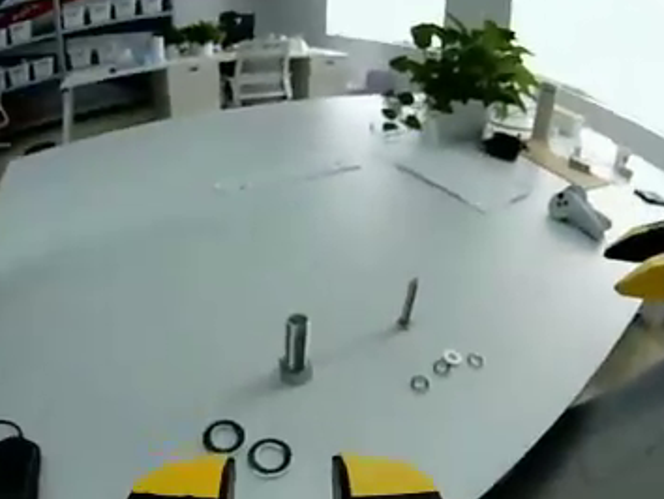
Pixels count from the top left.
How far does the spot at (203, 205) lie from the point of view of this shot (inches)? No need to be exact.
Around 25 inches
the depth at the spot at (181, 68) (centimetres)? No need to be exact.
Around 309 centimetres
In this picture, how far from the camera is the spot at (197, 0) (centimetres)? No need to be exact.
Around 517 centimetres
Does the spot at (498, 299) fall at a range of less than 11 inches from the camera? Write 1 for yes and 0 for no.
0
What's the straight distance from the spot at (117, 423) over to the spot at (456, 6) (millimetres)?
Around 3267 millimetres
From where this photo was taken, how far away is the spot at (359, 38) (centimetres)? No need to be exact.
Around 386 centimetres
